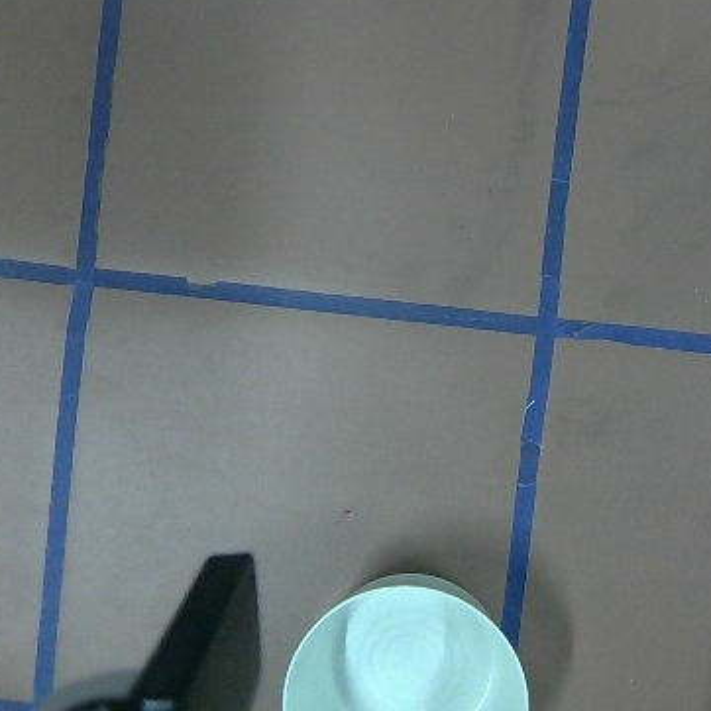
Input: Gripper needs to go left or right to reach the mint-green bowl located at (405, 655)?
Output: Left
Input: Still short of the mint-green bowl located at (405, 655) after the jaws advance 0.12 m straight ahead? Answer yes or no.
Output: Yes
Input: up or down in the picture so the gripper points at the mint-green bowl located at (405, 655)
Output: Down
